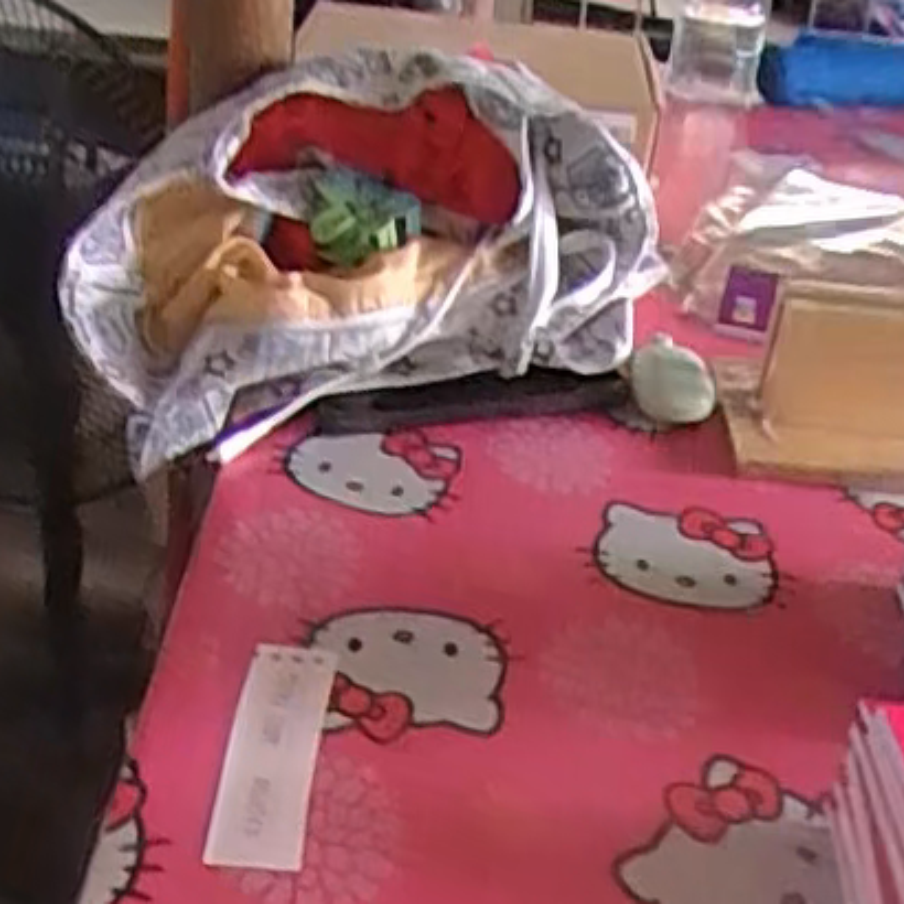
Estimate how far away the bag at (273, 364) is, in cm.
67.8
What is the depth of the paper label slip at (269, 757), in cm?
46.8
